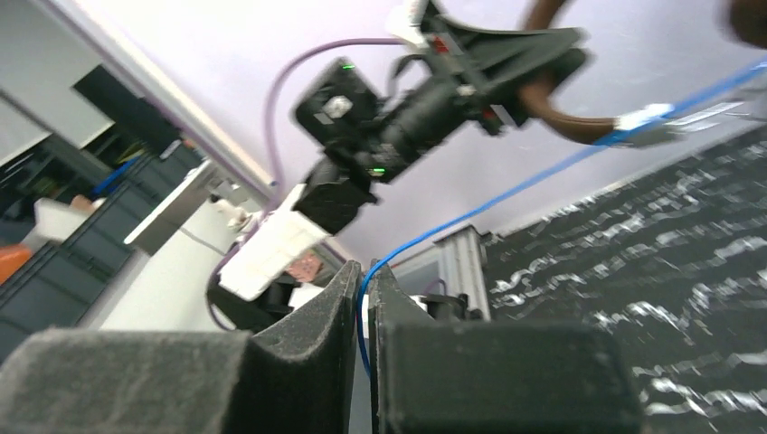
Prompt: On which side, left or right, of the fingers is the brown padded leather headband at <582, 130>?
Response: right

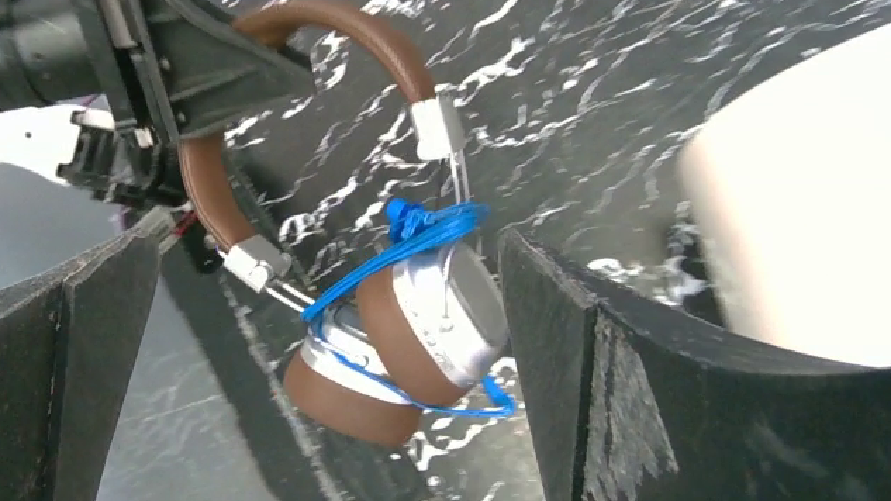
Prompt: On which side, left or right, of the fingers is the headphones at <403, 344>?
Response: right

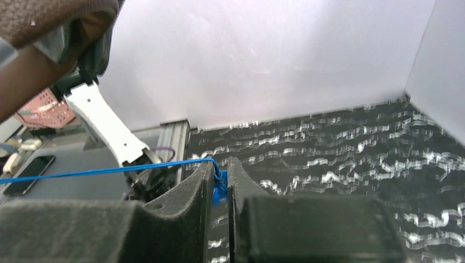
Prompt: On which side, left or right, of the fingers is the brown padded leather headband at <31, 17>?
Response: left

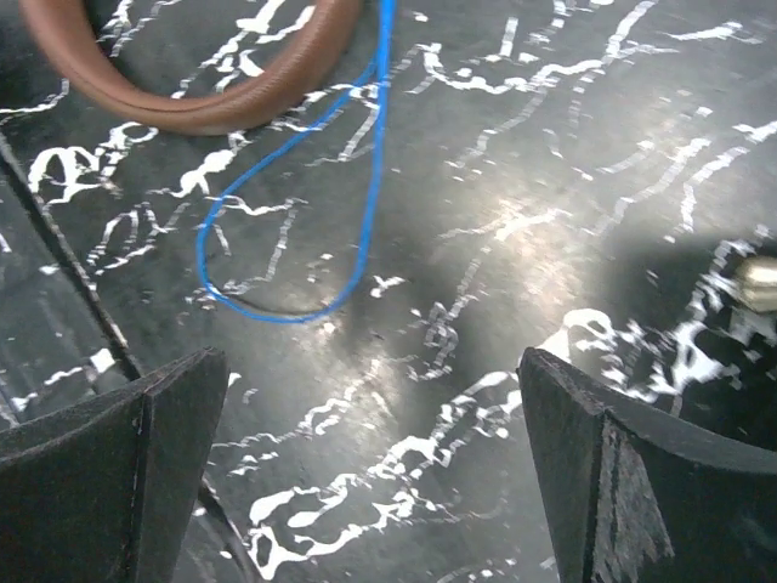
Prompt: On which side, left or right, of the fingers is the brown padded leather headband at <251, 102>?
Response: left

